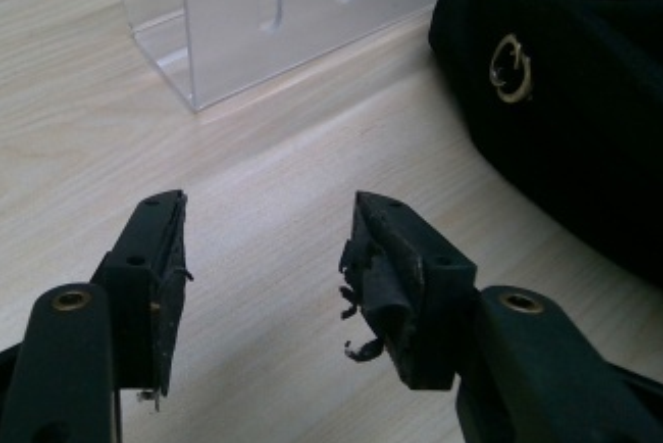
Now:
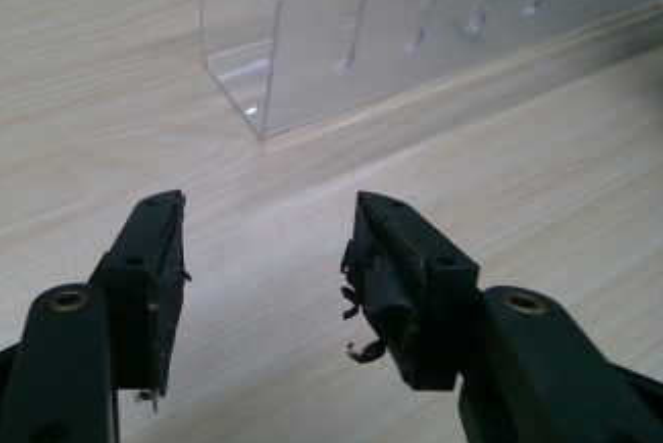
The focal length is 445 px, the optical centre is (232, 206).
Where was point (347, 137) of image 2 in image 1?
[287, 102]
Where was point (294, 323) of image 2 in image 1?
[235, 307]
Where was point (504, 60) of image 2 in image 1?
hidden
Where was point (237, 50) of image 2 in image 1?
[166, 18]
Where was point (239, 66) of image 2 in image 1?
[169, 35]
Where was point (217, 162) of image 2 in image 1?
[148, 142]
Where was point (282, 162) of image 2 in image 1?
[218, 135]
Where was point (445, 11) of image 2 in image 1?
out of view
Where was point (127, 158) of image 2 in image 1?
[51, 147]
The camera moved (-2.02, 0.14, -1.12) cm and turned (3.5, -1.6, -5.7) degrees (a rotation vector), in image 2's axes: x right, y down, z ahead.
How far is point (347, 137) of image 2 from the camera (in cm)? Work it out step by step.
Same point in image 1: (287, 102)
Lens distortion: small
With the camera's turn undone = (287, 102) rotated by (-3.5, 1.6, 5.7) degrees = (308, 136)
Disparity in x = 308 - 347 = -39 px
Pixels from centre = 308 - 232 = 76 px
Depth = (focal length * move right - pixels from centre * move ahead) / disparity = (445 * (-2.02) - 76 * (-1.12)) / (-39) = (-898.9 - (-85.12)) / (-39) = -813.78 / (-39) = 20.9 cm
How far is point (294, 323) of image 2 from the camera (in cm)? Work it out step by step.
Same point in image 1: (235, 307)
Lens distortion: small
With the camera's turn undone = (235, 307) rotated by (-3.5, 1.6, 5.7) degrees = (236, 336)
Disparity in x = 236 - 294 = -58 px
Pixels from centre = 236 - 232 = 4 px
Depth = (focal length * move right - pixels from centre * move ahead) / disparity = (445 * (-2.02) - 4 * (-1.12)) / (-58) = (-898.9 - (-4.48)) / (-58) = -894.42 / (-58) = 15.4 cm
